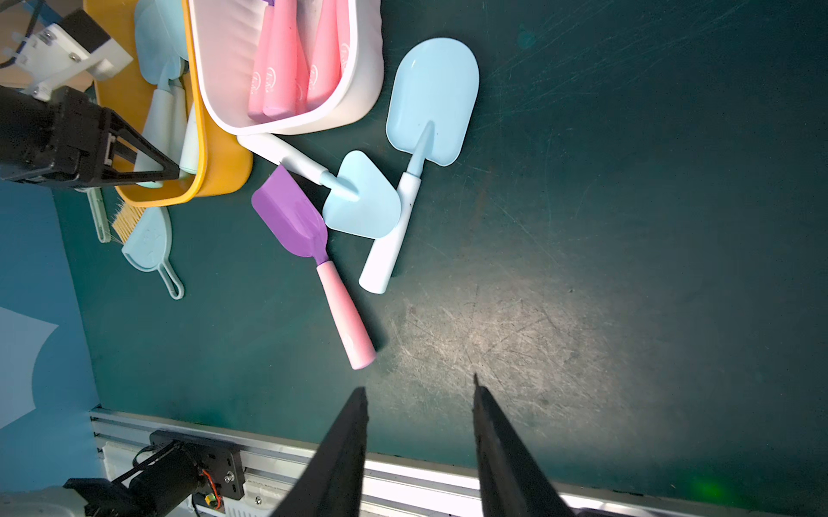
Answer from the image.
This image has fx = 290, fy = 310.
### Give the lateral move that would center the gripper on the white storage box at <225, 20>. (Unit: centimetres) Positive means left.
17.8

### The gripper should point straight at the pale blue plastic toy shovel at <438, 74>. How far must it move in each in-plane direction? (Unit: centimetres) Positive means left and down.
[-1.8, -9.9]

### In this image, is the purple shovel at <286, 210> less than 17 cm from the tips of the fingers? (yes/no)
No.

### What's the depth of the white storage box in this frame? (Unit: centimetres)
26.9

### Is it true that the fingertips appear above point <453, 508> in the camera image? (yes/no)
Yes.

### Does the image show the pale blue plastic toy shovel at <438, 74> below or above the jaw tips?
Above.

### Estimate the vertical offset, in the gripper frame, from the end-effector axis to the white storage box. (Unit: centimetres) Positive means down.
-14.3

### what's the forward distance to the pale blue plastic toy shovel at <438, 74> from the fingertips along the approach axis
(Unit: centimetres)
20.2

